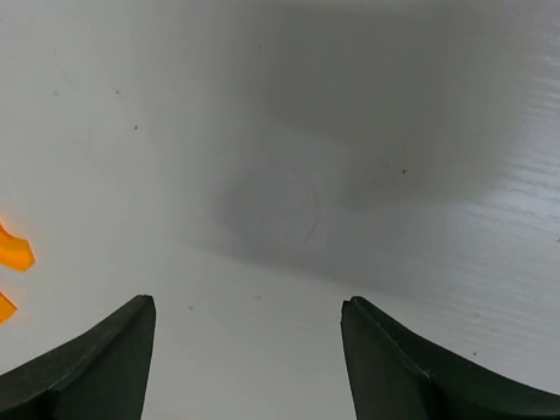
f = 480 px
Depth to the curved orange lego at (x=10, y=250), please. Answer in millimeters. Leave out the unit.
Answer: 259
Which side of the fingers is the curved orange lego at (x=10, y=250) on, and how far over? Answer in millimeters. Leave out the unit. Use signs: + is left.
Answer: 130
